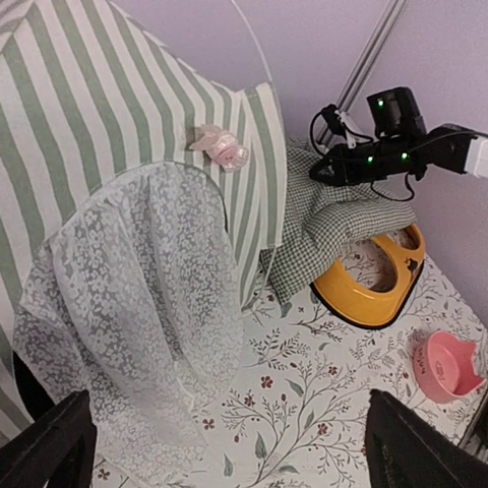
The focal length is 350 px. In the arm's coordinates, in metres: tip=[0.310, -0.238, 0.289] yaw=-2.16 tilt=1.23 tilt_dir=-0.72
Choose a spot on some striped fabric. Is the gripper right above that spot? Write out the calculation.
Striped fabric: at (50, 97)
Going straight down, the gripper lands at: (137, 473)
Offset right in the image ≈ -0.093 m
Offset up in the image ≈ 0.110 m
Image right, in the arm's axes = (cos(yaw), sin(yaw)) = (cos(-2.16), sin(-2.16)) = (-0.556, -0.831)
Image up, in the arm's axes = (-sin(yaw), cos(yaw)) = (0.831, -0.556)
Move = offset right × image right + offset up × image up = -0.093 × (-0.556, -0.831) + 0.110 × (0.831, -0.556) = (0.143, 0.016) m
Target = tip + move = (0.310, -0.238) + (0.143, 0.016) = (0.453, -0.222) m
Length of the move = √(0.143² + 0.016²) = 0.144 m
Lined up (within 0.02 m)? 0.144 ≥ 0.02, so no
